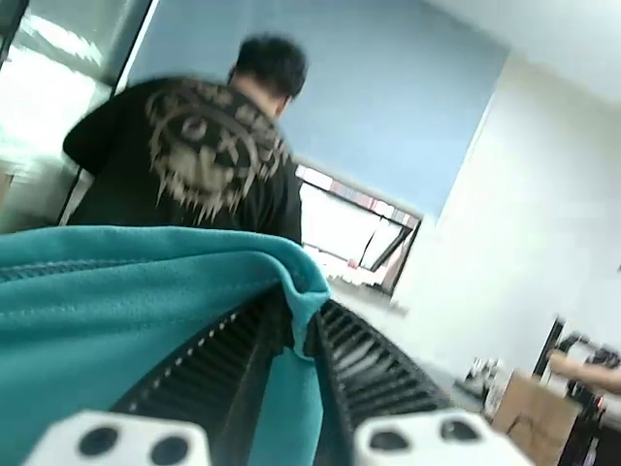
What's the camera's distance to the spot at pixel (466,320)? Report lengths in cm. Roughly 198.9 cm from the viewpoint.
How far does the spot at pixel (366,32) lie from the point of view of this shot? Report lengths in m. Its depth is about 1.961 m.
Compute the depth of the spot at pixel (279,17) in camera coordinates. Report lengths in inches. Approximately 74.0 in.
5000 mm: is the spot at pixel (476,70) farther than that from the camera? No
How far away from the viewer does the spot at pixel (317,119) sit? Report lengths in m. About 1.905 m.
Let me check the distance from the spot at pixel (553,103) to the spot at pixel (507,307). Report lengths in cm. Estimated: 101.3 cm.
